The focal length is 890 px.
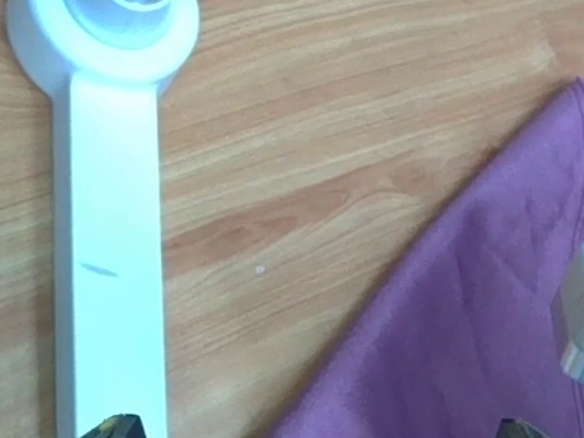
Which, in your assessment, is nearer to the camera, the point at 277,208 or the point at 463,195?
the point at 277,208

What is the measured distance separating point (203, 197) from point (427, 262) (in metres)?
0.097

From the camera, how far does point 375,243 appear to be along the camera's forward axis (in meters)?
0.352

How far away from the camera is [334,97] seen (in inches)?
14.29

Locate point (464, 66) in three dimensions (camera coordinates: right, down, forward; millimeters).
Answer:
(77, -67, 405)

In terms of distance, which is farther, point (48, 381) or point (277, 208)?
point (277, 208)

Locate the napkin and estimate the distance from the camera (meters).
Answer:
(482,365), 0.360 meters

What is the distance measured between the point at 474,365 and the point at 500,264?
0.048m

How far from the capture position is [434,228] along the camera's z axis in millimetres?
365

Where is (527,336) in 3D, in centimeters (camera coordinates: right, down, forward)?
(10.2, 5.1, 37.7)

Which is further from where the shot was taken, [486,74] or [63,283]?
[486,74]

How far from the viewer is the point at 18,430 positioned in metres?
0.266

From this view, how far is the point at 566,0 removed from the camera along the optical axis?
0.455 m

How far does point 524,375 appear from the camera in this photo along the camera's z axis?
370 millimetres

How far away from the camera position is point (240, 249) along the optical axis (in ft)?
1.056

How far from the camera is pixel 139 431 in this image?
0.142 metres

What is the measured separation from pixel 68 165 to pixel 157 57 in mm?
47

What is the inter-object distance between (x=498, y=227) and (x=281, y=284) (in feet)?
0.370
